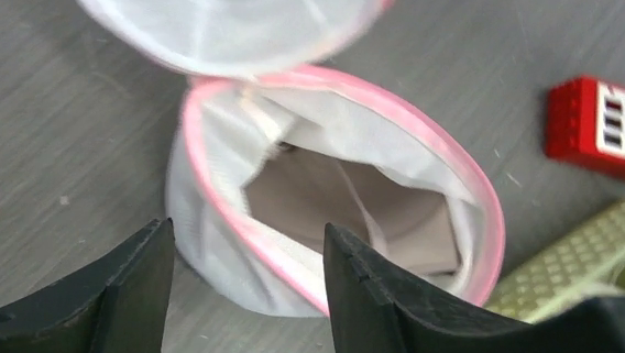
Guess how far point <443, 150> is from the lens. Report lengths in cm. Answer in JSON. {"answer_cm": 27.3}
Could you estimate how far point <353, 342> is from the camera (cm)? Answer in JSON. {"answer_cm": 10.6}
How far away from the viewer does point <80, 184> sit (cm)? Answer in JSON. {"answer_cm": 29.1}
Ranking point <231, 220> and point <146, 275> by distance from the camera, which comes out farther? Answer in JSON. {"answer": "point <231, 220>"}
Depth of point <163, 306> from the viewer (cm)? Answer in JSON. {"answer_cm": 12.7}
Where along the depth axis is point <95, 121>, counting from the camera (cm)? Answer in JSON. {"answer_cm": 30.0}
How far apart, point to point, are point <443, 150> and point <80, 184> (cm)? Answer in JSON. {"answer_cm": 22.2}
